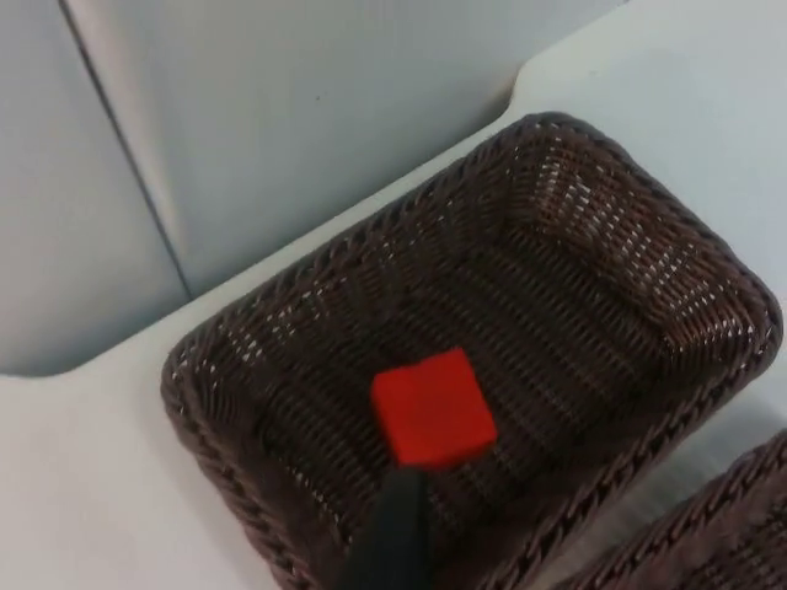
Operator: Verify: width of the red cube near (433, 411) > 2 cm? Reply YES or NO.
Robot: YES.
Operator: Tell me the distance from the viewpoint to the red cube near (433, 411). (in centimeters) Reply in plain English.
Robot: The red cube near (433, 411) has a depth from the camera of 36.6 cm.
